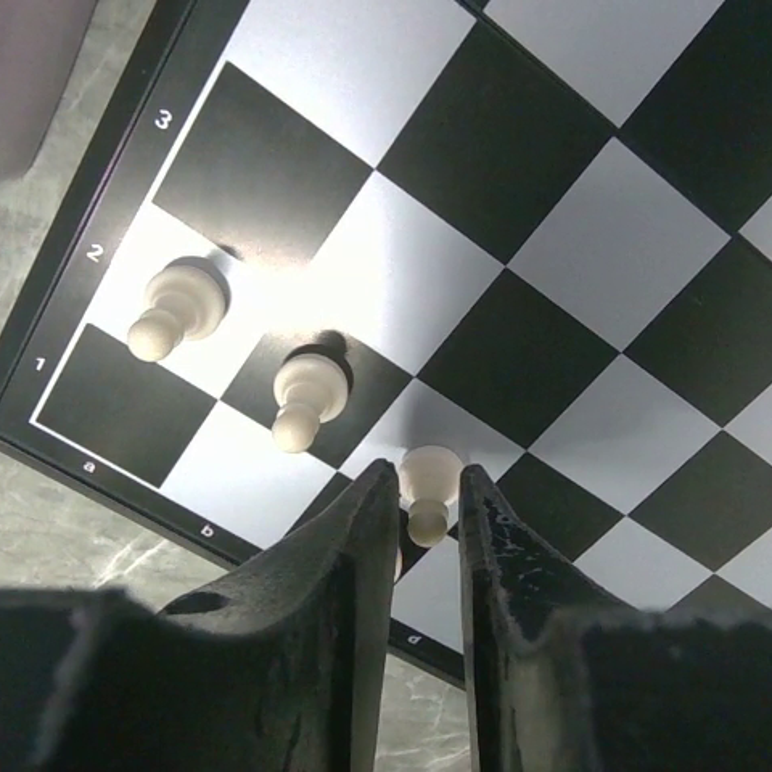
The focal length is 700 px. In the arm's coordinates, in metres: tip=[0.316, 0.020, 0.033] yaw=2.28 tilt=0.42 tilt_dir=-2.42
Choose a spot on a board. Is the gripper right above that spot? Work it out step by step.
Board: at (702, 250)
Spot straight below the gripper: (430, 448)
Gap right in the picture ~ 0.054 m
Gap up in the picture ~ 0.046 m
Picture right, in the arm's axes = (cos(yaw), sin(yaw)) = (cos(2.28), sin(2.28)) = (-0.651, 0.759)
Picture up, in the arm's axes = (-sin(yaw), cos(yaw)) = (-0.759, -0.651)
Move = gap right * picture right + gap up * picture up = 0.054 * (-0.651, 0.759) + 0.046 * (-0.759, -0.651) = (-0.070, 0.011) m
Goal = tip + move = (0.316, 0.020) + (-0.070, 0.011) = (0.246, 0.031) m
Length of the move = sqrt((-0.070)**2 + 0.011**2) = 0.071 m
Lined up (within 0.02 m)? 0.071 >= 0.02, so no
